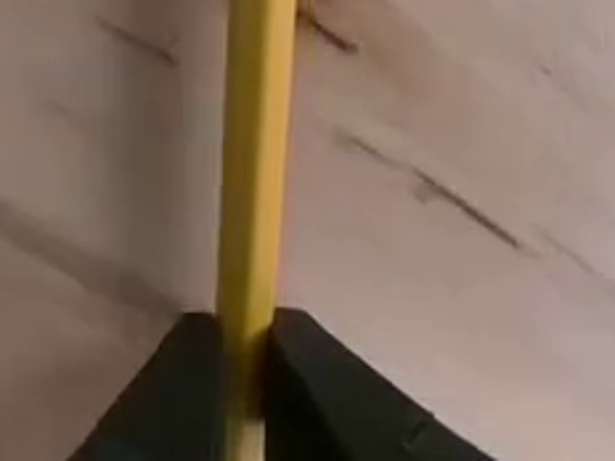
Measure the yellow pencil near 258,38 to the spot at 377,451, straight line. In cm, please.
4.4 cm.
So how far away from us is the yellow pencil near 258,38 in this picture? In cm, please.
9.1 cm.
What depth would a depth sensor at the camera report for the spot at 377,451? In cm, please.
7.0 cm.
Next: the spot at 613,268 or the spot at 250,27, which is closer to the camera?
The spot at 250,27.
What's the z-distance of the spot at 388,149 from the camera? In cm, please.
11.3 cm.
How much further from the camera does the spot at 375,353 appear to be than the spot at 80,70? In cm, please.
2.9 cm.
